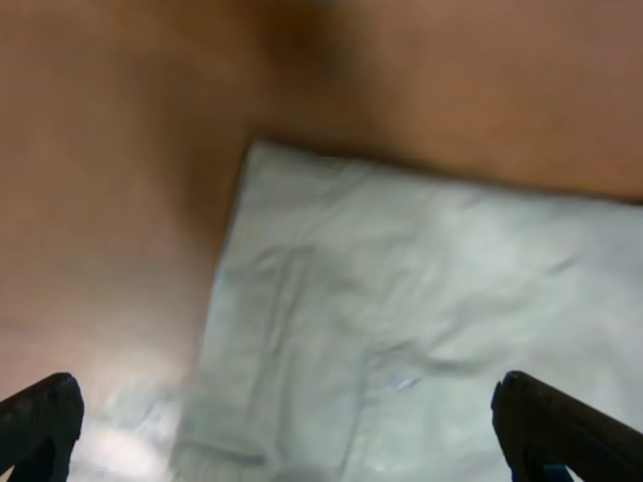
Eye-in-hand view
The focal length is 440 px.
**Question:** What is the depth value of pixel (x=504, y=415)?
(a) 95 millimeters
(b) 193 millimeters
(c) 800 millimeters
(d) 393 millimeters
**Answer:** (a)

**Question:** Pixel (x=438, y=224) is how far from the camera?
(a) 95 millimeters
(b) 174 millimeters
(c) 319 millimeters
(d) 582 millimeters
**Answer:** (c)

**Question:** Give me the depth of pixel (x=508, y=159).
(a) 675 millimeters
(b) 169 millimeters
(c) 338 millimeters
**Answer:** (c)

**Question:** In this picture, how far from the camera is pixel (x=422, y=181)?
(a) 1239 millimeters
(b) 317 millimeters
(c) 2447 millimeters
(d) 627 millimeters
**Answer:** (b)

**Question:** Tell me how far into the scene pixel (x=117, y=99) sits, measured from the camera.
(a) 531 millimeters
(b) 266 millimeters
**Answer:** (b)

**Question:** Pixel (x=504, y=415) to pixel (x=117, y=99), how far?
(a) 164 millimeters
(b) 271 millimeters
(c) 449 millimeters
(d) 99 millimeters
**Answer:** (b)

